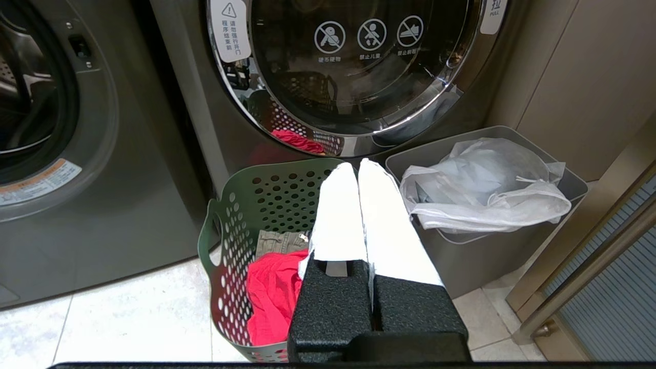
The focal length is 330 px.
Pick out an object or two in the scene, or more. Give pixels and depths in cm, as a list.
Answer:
- red garment [274,291]: 67.4 cm

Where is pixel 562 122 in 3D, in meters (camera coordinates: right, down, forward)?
(0.614, -0.165, 0.879)

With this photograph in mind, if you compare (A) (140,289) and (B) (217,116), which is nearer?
(B) (217,116)

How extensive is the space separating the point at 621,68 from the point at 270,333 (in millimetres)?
1012

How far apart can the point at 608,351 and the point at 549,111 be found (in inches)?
21.37

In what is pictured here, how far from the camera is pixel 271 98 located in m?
0.625

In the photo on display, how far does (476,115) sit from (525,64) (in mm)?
146

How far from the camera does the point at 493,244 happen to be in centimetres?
70.2

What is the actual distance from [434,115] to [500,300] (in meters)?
0.510

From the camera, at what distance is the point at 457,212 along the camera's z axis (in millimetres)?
621

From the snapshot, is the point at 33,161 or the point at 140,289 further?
the point at 140,289

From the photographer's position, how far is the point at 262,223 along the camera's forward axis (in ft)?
2.731

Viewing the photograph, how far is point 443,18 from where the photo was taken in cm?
62.6

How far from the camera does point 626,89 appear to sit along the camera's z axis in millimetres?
863

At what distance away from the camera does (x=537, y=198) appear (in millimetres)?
596

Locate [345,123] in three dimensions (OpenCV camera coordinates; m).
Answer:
(0.033, -0.132, 0.714)

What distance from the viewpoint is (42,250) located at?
0.725m
